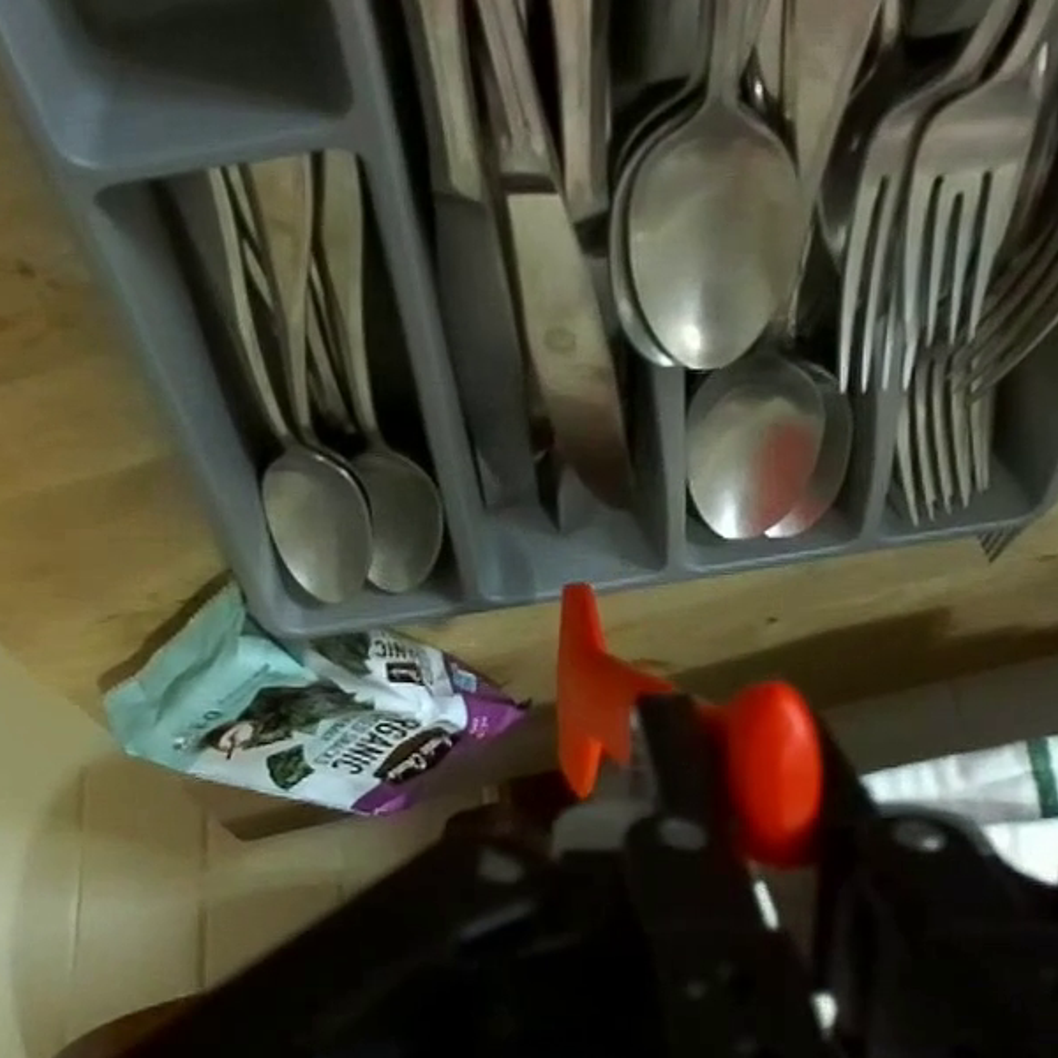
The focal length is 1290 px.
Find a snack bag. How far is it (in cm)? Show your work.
Location: (316, 706)
Edge pixels: (145, 661), (465, 759)
Span in pixels = √((465 − 145)² + (759 − 661)²) = 335 px
Real span ≈ 13.1 cm
Depth = focal length × real span ÷ span in pixels = 1290 × 13.1 ÷ 335 = 50.4 cm
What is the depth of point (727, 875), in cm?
11.9
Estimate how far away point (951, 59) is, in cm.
28.9
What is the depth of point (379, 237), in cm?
31.5
